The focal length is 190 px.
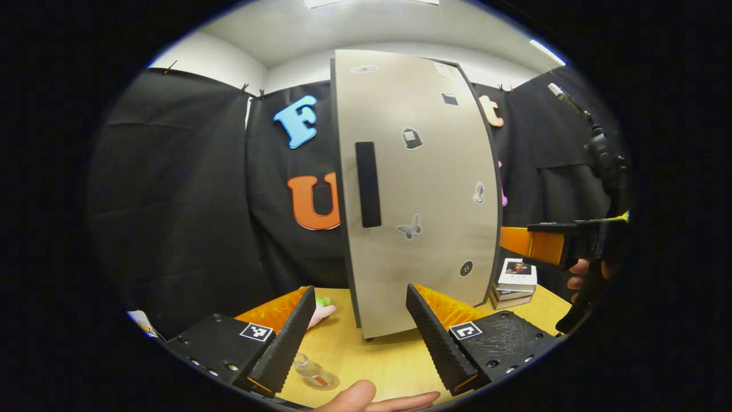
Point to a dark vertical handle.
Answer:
(367, 184)

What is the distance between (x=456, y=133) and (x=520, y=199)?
925mm

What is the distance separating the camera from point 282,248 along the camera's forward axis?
0.850m

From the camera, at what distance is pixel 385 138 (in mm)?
260

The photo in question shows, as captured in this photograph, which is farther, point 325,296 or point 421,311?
point 325,296

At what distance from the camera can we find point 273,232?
0.844 metres

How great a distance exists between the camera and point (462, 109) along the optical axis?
0.912ft

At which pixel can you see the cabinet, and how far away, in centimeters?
(415,189), 26.9 centimeters

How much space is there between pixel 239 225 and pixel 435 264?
89.1cm

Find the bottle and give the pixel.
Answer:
[306, 366]

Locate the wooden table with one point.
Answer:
[377, 360]

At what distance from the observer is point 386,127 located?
25.9 centimetres

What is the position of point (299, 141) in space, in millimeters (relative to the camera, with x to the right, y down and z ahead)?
(-341, -387, 831)

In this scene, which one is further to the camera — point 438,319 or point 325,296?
point 325,296

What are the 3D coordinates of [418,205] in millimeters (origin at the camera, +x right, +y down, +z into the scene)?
(81, -4, 270)

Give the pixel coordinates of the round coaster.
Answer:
(322, 381)

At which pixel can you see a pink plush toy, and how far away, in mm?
(321, 312), 487 mm

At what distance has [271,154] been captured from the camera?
83.2 cm

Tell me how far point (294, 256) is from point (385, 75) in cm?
91.7

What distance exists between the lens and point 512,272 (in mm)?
406

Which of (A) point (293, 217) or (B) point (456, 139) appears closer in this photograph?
(B) point (456, 139)

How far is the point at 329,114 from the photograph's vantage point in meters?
0.809

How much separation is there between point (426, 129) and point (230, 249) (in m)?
0.943
